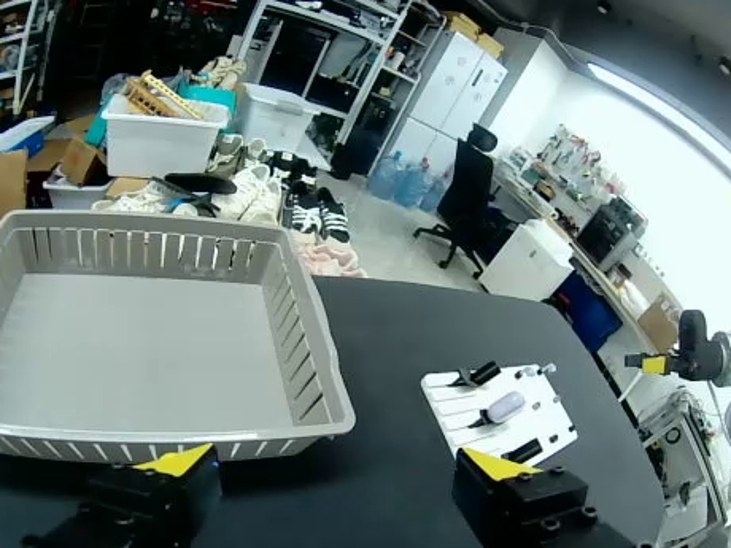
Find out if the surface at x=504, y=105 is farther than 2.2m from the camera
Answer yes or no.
Yes
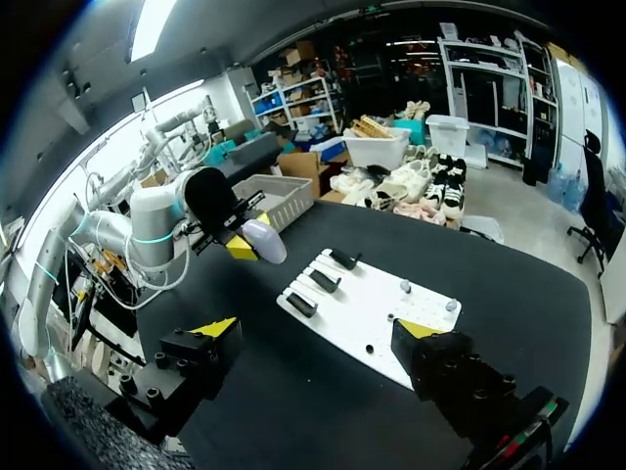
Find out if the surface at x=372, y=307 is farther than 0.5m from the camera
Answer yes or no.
No
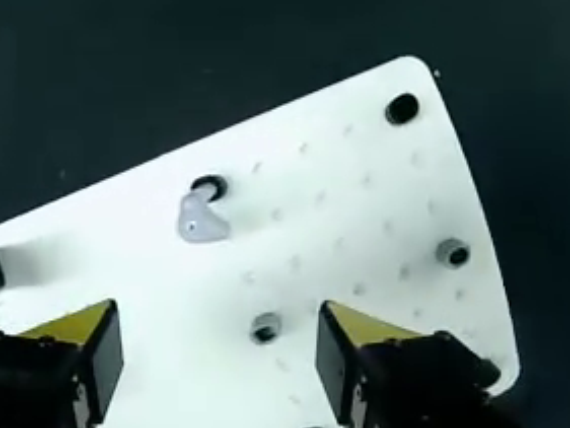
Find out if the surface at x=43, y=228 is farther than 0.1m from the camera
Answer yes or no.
Yes
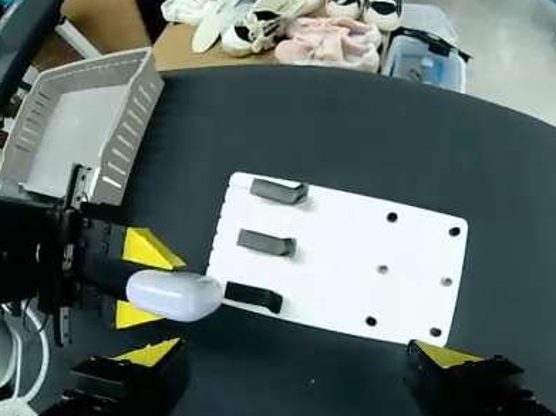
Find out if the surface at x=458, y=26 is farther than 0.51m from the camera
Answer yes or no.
Yes
